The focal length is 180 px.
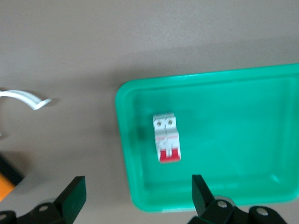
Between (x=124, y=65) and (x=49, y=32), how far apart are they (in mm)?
128

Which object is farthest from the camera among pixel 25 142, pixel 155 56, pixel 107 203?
pixel 107 203

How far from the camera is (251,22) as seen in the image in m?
0.28

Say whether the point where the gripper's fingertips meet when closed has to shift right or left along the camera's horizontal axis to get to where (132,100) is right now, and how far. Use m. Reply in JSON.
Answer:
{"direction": "left", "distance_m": 0.021}

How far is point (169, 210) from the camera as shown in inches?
14.00

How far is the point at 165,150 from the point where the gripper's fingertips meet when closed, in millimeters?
117

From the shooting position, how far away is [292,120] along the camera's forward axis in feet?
1.04

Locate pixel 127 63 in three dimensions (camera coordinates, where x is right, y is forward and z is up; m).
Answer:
(-0.038, 0.296, 0.081)

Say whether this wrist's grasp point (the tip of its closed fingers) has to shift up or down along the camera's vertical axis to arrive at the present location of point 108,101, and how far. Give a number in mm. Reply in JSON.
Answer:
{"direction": "up", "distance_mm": 79}

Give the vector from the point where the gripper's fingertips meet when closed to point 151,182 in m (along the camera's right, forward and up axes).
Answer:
(0.012, 0.201, -0.081)

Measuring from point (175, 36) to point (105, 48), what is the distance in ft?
0.37

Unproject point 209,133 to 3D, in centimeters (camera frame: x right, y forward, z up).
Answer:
(10.8, 32.9, -3.7)

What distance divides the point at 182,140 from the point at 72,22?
10.62 inches

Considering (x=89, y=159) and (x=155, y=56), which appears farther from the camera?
(x=89, y=159)

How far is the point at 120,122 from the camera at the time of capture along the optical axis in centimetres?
30.7

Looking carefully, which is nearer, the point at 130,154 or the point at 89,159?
the point at 130,154

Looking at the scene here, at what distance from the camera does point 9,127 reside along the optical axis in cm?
33.4

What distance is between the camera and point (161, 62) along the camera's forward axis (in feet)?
0.97

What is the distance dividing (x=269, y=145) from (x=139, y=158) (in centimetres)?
24.6

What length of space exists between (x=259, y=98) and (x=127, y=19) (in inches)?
10.00

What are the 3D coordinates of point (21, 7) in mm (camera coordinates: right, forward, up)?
(-197, 273, 160)

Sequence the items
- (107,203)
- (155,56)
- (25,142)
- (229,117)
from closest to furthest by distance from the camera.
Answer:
(155,56)
(229,117)
(25,142)
(107,203)

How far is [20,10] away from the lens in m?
0.27

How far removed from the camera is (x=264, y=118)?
0.32 m

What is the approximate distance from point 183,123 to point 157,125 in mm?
61

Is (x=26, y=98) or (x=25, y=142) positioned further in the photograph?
(x=25, y=142)

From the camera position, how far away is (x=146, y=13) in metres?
0.27
